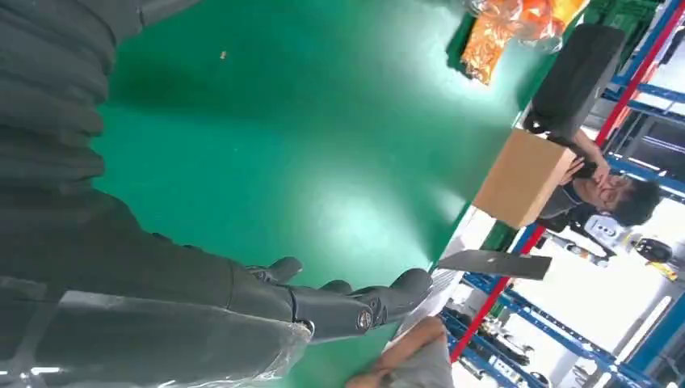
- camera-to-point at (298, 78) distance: 24.9 cm
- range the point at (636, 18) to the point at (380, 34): 321.5 cm
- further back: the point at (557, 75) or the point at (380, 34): the point at (557, 75)
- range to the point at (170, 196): 21.4 cm
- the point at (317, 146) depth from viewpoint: 30.4 cm
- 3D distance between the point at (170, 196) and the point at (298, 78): 11.8 cm
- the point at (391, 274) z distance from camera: 66.4 cm
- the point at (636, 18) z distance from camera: 247.6 cm
